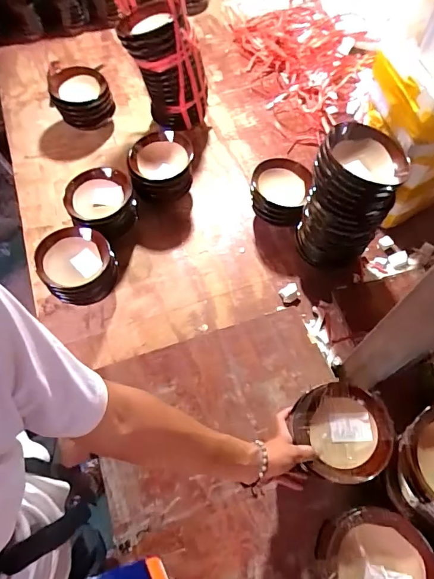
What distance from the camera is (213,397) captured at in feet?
2.819

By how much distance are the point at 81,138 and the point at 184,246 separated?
0.482m

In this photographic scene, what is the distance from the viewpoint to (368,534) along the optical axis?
2.167ft

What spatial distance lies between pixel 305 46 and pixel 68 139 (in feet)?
2.646

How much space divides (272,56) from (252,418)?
44.80 inches

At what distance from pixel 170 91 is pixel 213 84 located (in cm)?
34.6

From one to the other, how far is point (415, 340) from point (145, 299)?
24.29 inches

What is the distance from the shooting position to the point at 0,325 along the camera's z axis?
0.346 metres

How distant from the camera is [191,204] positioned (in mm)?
1137

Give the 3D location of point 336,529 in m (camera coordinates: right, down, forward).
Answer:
(0.189, 0.379, 0.648)

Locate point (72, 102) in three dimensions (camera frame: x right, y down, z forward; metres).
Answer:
(-0.405, -0.525, 1.157)

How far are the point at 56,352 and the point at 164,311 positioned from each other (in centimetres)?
58.6

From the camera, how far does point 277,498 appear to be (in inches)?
30.81

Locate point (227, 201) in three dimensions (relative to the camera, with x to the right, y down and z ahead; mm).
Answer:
(29, -246, 1150)

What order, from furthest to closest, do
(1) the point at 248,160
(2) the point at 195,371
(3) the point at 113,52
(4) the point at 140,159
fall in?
(3) the point at 113,52, (1) the point at 248,160, (4) the point at 140,159, (2) the point at 195,371

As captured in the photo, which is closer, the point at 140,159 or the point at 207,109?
the point at 140,159

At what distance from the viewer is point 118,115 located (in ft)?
4.416

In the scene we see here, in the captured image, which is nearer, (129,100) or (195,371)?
(195,371)

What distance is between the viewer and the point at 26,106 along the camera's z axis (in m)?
1.324

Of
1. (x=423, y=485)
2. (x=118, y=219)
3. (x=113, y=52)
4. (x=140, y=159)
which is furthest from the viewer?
(x=113, y=52)

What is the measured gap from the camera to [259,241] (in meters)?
1.080

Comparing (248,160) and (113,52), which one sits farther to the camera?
(113,52)

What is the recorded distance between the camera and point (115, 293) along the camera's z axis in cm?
100.3
